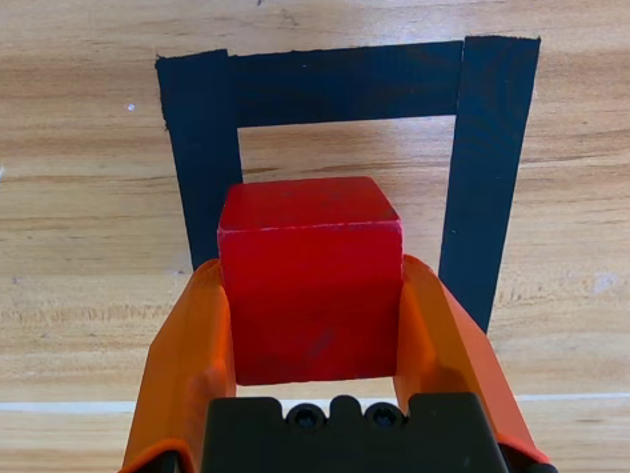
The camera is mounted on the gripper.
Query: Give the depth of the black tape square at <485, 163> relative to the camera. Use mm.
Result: 159 mm
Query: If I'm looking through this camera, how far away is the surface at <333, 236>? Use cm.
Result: 11.4 cm
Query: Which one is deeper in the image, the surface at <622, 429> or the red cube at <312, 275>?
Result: The surface at <622, 429>
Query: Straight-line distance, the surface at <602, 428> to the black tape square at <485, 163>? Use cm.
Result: 13.1 cm
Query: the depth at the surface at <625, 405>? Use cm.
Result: 20.9 cm
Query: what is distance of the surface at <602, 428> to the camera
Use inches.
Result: 8.5 in
